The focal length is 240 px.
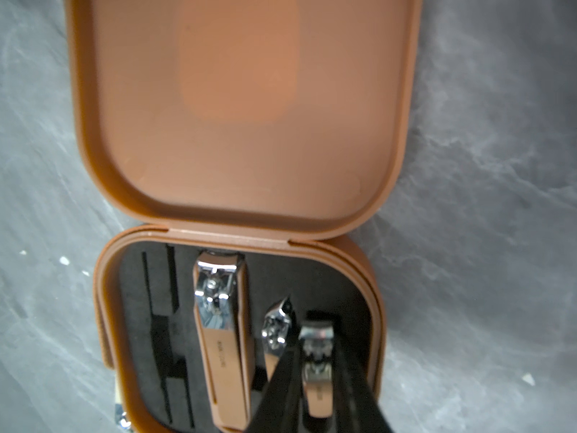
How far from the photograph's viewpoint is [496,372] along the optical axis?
0.320ft

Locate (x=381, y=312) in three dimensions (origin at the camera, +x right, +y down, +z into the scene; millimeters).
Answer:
(33, 31, 83)

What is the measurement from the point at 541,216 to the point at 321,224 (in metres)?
0.08

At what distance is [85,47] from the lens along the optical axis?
0.08 m

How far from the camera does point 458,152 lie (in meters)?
0.08

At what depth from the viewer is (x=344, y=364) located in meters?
0.08

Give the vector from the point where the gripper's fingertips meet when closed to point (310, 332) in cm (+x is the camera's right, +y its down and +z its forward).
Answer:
(0.0, -1.2, -1.2)

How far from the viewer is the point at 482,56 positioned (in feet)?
0.23

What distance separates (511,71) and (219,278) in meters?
0.11

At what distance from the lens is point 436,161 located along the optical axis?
3.18 inches

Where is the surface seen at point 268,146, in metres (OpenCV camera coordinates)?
(-0.006, -0.022, 0.082)

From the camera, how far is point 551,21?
0.214 ft

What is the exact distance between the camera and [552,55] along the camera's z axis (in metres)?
0.07

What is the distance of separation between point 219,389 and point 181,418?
3.0 cm

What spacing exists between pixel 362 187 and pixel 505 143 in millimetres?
49

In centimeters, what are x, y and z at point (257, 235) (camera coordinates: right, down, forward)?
(-1.0, 0.6, 8.3)

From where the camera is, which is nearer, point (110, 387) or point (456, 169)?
point (456, 169)

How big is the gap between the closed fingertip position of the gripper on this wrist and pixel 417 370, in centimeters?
5.2

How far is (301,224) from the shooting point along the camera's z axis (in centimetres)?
8.5

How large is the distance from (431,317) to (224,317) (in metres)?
0.08

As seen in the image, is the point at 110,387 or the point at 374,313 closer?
the point at 374,313

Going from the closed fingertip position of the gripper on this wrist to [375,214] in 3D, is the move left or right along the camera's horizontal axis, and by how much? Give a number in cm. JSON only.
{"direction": "right", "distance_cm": 2.6}

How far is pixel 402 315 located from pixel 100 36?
0.14 m

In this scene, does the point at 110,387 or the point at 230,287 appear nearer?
the point at 230,287

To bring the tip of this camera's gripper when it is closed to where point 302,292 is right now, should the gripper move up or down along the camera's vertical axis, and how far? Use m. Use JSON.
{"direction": "up", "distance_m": 0.024}

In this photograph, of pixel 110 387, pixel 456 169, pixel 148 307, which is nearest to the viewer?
pixel 456 169

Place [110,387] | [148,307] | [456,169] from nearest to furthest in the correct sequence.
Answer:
[456,169] < [148,307] < [110,387]
